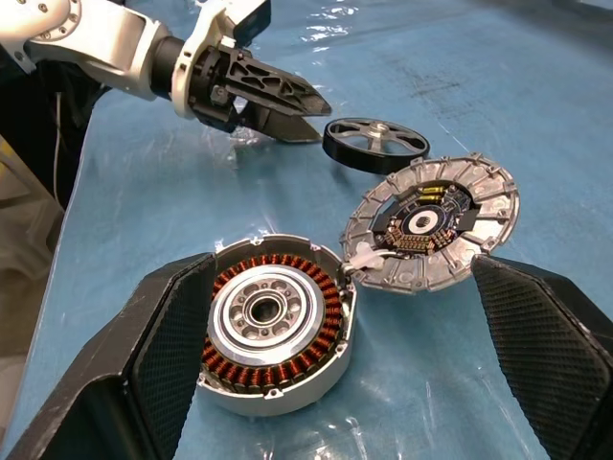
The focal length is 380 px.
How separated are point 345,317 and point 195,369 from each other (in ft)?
0.401

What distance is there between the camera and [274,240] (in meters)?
0.224

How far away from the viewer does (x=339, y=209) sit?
28.0cm

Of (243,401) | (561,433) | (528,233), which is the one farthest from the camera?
(528,233)

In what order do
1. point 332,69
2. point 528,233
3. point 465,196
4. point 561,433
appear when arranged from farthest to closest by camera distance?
point 332,69 → point 528,233 → point 465,196 → point 561,433

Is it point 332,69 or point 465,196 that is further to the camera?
point 332,69

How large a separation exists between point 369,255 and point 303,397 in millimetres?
77

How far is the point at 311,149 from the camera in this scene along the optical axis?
0.340 metres

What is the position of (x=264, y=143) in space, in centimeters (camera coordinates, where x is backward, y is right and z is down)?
(-35.7, -3.5, -8.1)

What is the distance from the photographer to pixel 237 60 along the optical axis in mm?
261

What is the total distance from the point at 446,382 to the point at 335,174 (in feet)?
0.585

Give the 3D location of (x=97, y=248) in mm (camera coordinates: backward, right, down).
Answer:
(-284, -154, 15)

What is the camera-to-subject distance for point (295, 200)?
0.294 metres

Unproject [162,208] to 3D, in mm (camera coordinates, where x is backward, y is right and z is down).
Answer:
(-308, -114, -17)

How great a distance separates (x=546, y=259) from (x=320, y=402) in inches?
6.45

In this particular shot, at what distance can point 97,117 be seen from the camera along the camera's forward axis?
43.5 centimetres

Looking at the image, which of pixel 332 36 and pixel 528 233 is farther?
pixel 332 36

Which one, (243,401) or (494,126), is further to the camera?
(494,126)

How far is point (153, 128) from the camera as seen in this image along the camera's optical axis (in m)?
0.403

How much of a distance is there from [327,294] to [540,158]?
220mm

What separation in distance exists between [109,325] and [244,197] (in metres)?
0.239

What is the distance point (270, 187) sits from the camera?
30.9cm

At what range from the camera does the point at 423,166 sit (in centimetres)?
22.7
